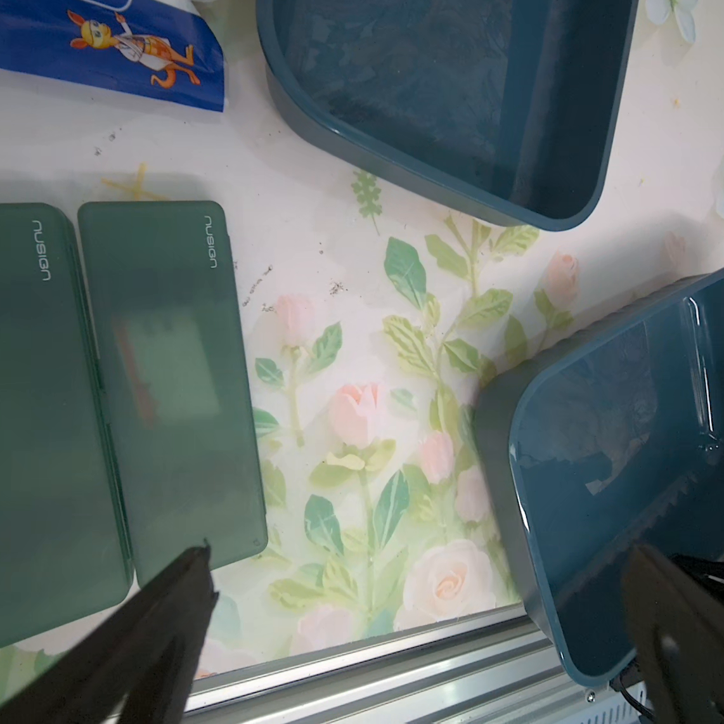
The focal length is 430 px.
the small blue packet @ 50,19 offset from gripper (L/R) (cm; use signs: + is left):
18
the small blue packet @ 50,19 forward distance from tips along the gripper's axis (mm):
182
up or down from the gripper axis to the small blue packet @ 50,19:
up
